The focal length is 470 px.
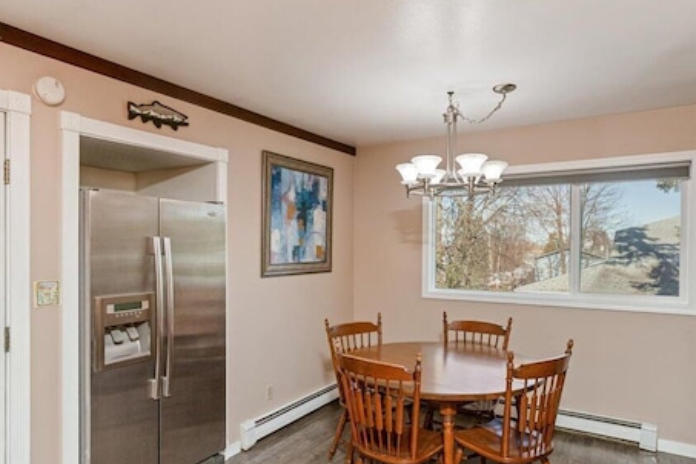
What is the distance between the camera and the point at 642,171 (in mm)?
3504

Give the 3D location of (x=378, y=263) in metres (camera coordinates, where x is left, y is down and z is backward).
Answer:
(-0.29, 0.31, -4.59)

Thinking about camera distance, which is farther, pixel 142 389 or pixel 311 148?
pixel 311 148

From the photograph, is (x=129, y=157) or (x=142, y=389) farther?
(x=129, y=157)

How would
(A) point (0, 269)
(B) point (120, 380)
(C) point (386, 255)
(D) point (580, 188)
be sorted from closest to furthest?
1. (A) point (0, 269)
2. (B) point (120, 380)
3. (D) point (580, 188)
4. (C) point (386, 255)

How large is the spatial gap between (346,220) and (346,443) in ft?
6.62

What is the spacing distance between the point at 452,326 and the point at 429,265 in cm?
79

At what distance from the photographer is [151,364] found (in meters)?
2.61

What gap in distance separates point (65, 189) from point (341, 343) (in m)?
2.18

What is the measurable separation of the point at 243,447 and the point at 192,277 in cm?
136

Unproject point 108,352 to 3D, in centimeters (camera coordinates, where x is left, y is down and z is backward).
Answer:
(125, 63, -242)

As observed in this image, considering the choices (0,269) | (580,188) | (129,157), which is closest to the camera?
(0,269)

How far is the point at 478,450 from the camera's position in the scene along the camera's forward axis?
236 centimetres

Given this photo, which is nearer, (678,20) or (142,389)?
(678,20)

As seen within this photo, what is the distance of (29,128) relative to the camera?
7.05ft

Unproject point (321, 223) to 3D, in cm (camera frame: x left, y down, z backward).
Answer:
(24, -7, -425)

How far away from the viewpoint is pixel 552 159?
3802 mm

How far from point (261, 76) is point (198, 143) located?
0.66 m

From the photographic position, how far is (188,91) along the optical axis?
2.97m

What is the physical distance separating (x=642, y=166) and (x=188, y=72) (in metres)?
3.19

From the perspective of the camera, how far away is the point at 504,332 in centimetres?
343

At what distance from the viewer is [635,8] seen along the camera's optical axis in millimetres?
1968

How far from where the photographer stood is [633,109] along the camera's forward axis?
11.2ft
